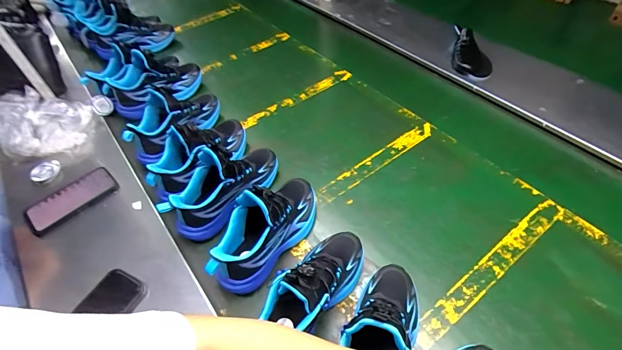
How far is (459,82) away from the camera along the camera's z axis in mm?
891

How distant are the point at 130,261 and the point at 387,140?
0.59 metres

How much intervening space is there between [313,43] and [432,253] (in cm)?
104.3

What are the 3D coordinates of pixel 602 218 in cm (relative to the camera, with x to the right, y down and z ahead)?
(54.7, 8.3, 63.7)

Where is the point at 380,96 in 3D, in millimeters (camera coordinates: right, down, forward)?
(181, -205, 886)

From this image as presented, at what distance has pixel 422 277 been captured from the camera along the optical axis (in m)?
0.57

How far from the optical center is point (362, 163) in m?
0.74

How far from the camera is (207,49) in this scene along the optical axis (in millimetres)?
1132

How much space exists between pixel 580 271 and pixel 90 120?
1.05 m

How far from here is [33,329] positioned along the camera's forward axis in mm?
213

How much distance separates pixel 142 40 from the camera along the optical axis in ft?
3.46

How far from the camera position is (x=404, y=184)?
700mm

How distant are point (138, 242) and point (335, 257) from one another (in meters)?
0.39

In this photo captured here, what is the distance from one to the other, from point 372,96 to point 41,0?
117.7 cm

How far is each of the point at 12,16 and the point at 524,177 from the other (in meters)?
1.28

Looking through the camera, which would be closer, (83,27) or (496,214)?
(496,214)

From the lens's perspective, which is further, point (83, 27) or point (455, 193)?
point (83, 27)

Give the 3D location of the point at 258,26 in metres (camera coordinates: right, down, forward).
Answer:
(-0.178, -0.499, 1.144)

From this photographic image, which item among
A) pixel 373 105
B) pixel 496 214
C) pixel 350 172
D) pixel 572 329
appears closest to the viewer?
pixel 572 329

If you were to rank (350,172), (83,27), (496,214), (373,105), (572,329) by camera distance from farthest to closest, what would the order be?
(83,27), (373,105), (350,172), (496,214), (572,329)

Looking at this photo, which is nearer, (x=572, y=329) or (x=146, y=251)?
(x=572, y=329)

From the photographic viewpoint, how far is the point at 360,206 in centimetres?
66.9

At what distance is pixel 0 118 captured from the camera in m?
0.79
